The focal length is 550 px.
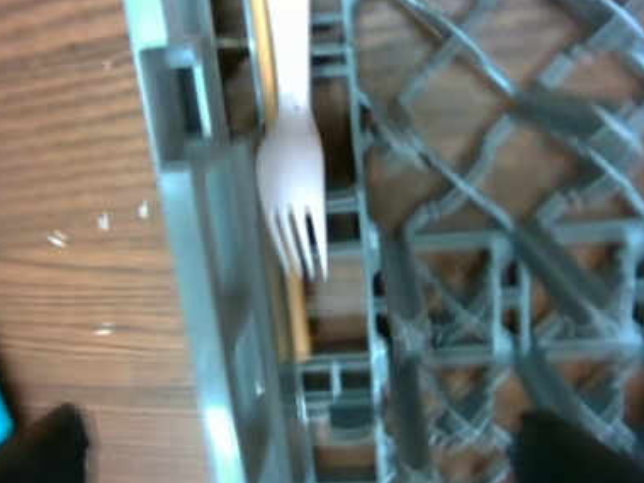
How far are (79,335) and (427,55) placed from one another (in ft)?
0.681

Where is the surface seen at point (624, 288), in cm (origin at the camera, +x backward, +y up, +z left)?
(-22.6, -1.9, -12.2)

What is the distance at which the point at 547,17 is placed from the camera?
0.683 ft

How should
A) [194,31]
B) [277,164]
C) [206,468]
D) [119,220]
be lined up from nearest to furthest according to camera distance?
[194,31]
[277,164]
[119,220]
[206,468]

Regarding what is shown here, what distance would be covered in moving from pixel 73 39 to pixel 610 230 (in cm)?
23.0

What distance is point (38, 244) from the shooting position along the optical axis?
0.254 m

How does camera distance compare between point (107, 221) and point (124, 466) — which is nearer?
point (107, 221)

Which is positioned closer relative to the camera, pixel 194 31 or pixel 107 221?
pixel 194 31

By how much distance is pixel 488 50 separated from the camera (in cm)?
21.4

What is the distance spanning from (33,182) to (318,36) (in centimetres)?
14.4

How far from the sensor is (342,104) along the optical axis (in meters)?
0.222

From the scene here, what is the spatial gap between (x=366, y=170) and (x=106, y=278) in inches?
5.20

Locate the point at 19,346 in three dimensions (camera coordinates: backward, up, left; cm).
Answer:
(-27.3, -5.3, 15.3)

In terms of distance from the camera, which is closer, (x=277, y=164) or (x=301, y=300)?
(x=277, y=164)

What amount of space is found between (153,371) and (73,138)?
11.8cm

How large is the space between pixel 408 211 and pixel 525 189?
48 millimetres

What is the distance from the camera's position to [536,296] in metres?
0.234

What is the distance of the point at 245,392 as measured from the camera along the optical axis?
172 mm

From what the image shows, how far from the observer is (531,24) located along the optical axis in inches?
8.25

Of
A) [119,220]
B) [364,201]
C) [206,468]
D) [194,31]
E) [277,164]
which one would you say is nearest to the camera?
[194,31]

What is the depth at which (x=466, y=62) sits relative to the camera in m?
0.216

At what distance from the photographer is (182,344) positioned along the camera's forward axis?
0.873 ft

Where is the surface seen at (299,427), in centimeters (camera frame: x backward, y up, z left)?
(-24.2, -8.1, 1.0)
